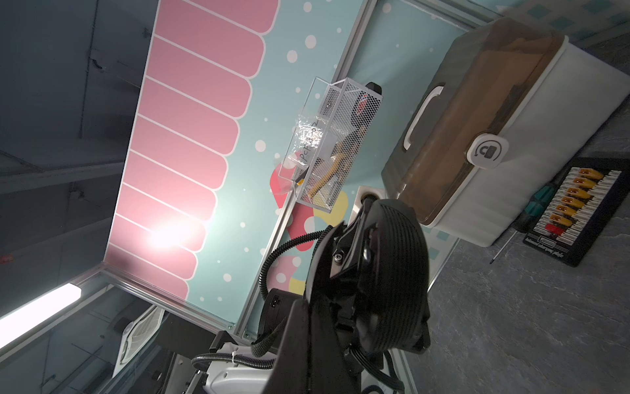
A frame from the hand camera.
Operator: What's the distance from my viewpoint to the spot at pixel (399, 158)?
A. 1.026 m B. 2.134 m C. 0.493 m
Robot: C.
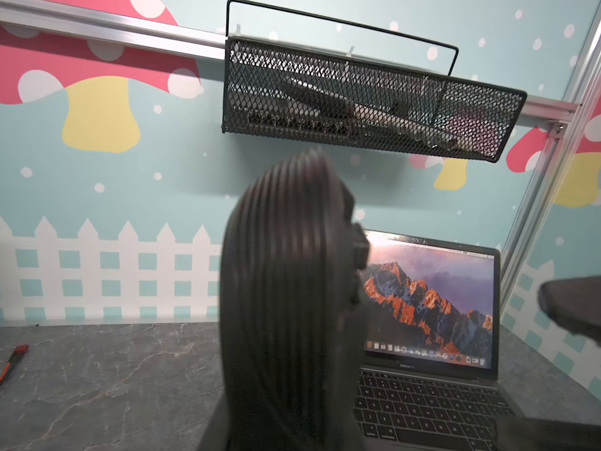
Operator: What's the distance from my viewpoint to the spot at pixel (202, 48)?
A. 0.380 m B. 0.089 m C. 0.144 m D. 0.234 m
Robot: A.
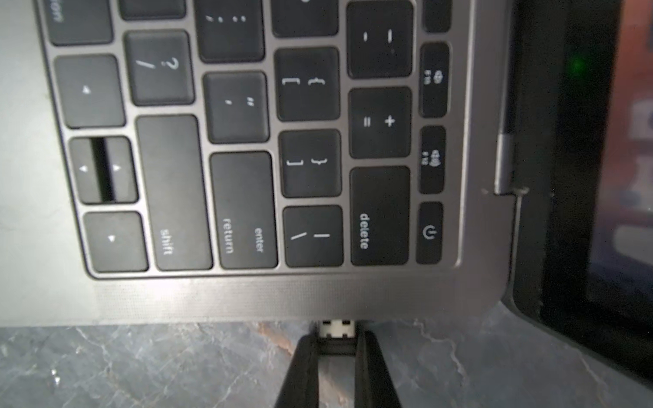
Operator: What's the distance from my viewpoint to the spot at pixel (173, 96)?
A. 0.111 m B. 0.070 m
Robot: B.
